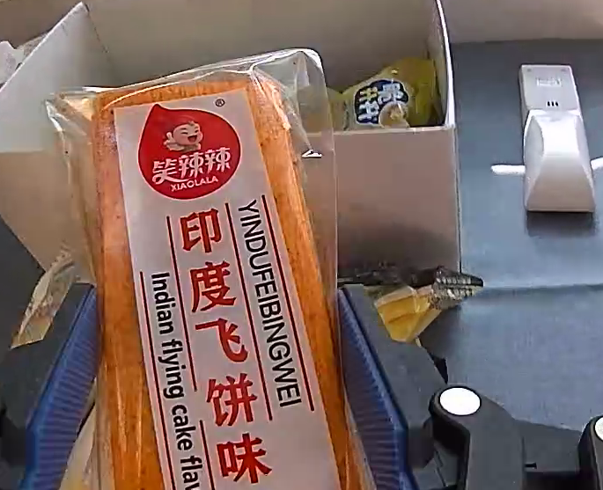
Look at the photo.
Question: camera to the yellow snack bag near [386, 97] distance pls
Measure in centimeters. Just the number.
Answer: 32.2

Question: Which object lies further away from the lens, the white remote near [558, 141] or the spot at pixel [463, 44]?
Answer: spot at pixel [463, 44]

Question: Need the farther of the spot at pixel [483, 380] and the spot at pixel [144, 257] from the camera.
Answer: spot at pixel [483, 380]

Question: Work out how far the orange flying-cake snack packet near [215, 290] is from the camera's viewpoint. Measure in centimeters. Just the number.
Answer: 11.7

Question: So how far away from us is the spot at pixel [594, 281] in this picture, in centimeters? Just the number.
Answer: 27.0

